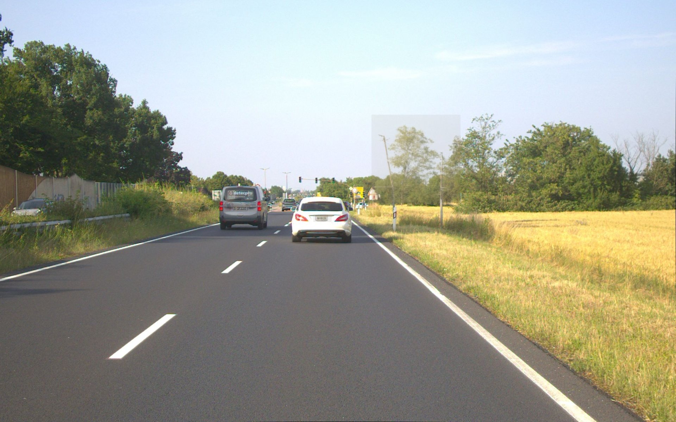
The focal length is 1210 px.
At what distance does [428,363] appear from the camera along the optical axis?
1091 centimetres

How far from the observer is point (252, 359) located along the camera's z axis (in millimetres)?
11102

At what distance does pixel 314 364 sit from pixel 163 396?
2.13 meters

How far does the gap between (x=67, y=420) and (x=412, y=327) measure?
20.8 ft

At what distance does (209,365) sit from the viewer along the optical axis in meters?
10.6

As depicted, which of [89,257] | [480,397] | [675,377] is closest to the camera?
[480,397]

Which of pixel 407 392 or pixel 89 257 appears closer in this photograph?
pixel 407 392

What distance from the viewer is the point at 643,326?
1380 cm

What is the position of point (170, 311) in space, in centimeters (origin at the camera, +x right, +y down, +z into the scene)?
(-213, 134, 1555)

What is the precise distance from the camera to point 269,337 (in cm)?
1290

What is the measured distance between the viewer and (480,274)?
76.3ft

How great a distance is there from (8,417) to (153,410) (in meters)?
1.00

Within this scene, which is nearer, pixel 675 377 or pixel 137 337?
pixel 675 377

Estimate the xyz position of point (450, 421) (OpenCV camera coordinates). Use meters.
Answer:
(0.78, 1.46, 8.23)

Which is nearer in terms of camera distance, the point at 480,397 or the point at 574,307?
the point at 480,397

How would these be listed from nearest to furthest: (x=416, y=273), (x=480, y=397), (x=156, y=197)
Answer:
1. (x=480, y=397)
2. (x=416, y=273)
3. (x=156, y=197)

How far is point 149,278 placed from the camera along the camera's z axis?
69.8ft

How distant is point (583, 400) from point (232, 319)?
6193 millimetres

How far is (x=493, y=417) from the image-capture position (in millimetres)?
8353

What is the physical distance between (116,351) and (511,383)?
3939 mm

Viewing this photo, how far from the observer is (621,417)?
8227 mm

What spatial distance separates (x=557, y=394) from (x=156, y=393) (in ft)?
9.98

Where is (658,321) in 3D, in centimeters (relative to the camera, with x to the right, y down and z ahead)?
(384, 137, 1436)
